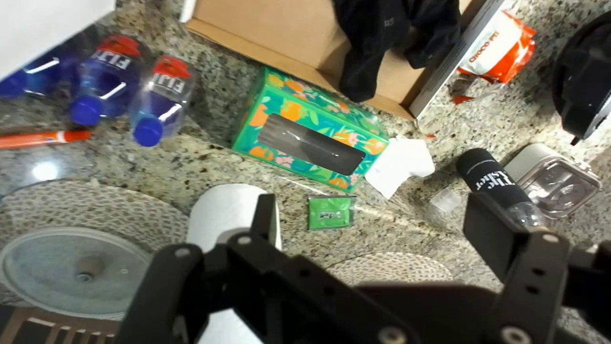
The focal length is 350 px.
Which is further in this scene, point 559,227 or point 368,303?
point 559,227

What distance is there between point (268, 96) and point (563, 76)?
0.496 meters

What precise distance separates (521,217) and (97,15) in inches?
27.22

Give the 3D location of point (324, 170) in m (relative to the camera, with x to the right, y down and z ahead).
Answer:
(0.029, -0.003, 0.583)

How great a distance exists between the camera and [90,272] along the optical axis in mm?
603

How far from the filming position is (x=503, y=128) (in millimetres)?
688

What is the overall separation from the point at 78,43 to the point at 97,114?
0.400 ft

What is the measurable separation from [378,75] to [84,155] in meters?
0.460

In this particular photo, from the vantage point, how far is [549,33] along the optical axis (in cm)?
57.5

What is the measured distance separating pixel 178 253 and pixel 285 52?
483 mm

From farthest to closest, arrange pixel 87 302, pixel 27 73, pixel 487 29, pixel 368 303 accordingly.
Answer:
pixel 87 302 → pixel 487 29 → pixel 27 73 → pixel 368 303

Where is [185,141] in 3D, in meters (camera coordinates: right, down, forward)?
(-0.173, -0.045, 0.498)

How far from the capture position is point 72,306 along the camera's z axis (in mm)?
662

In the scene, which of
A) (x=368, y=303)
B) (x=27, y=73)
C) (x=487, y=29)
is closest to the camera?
(x=368, y=303)

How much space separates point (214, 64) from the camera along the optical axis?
1.789 feet

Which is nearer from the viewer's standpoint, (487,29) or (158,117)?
(158,117)

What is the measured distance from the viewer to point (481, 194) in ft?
0.499

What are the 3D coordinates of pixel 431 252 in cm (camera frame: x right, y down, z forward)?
(25.5, 16.3, 72.0)

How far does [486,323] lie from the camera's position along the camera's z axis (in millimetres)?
76

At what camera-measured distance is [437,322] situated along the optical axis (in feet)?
0.272

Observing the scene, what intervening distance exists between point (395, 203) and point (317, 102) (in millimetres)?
291

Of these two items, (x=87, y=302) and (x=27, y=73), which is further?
(x=87, y=302)

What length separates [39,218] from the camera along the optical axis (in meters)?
0.539
